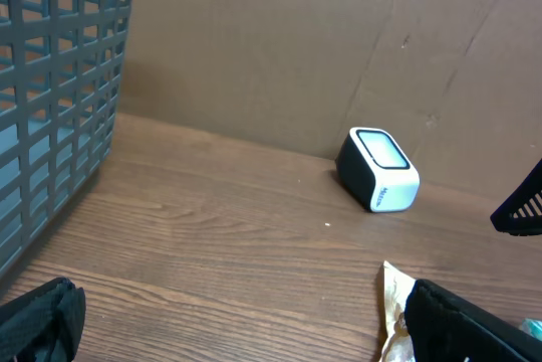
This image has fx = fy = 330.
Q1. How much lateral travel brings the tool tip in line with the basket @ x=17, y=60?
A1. Left: 4.7 inches.

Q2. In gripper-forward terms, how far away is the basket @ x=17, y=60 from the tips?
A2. Approximately 4.6 inches.

